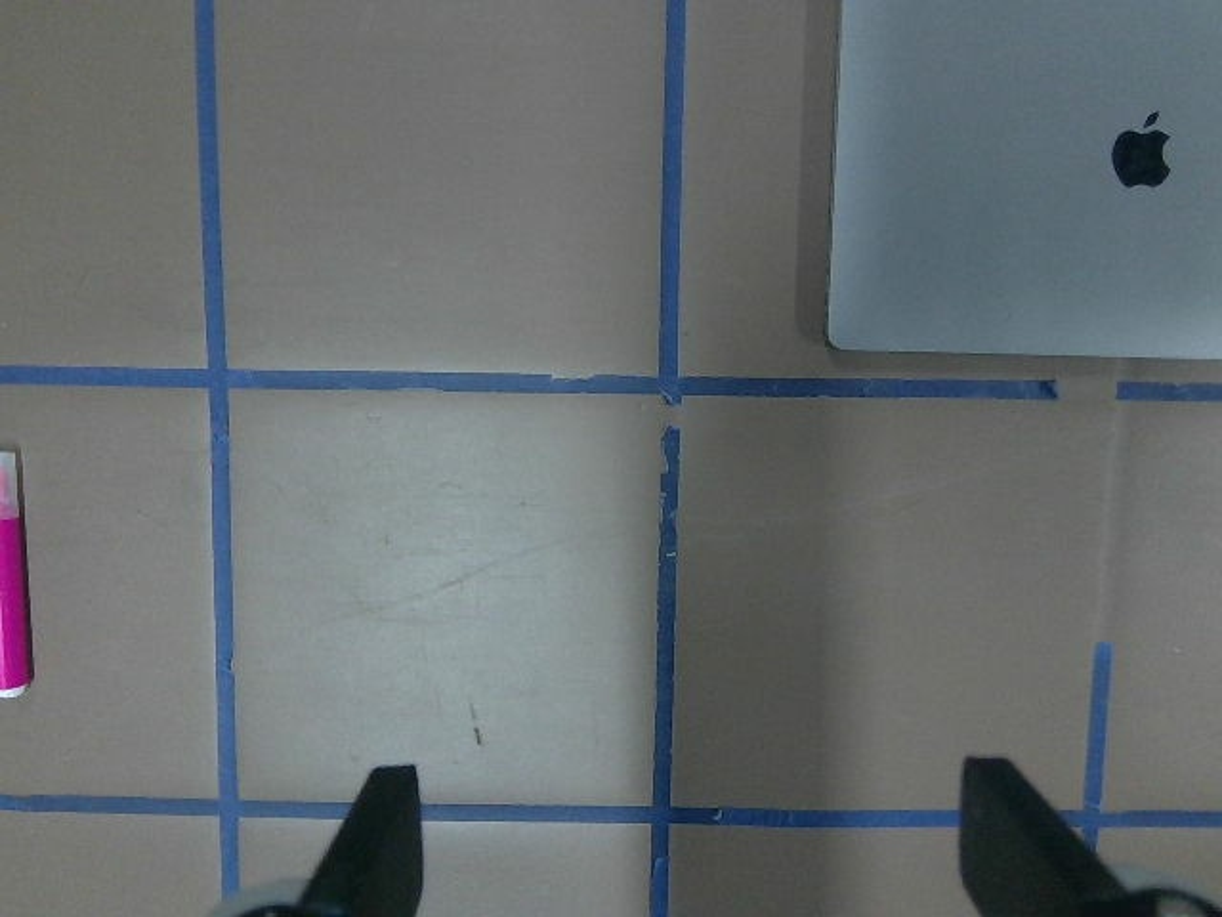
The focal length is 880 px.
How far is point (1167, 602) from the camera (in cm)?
48.2
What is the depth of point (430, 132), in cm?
45.2
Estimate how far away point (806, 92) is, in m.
0.449
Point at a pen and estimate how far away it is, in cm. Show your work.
Position in the image: (10, 575)
Edge pixels: (17, 459), (17, 696)
Span in pixels = 696 - 459 = 237 px
Actual span ≈ 13.1 cm
Distance = focal length · actual span / span in pixels = 880 · 13.1 / 237 = 48.6 cm
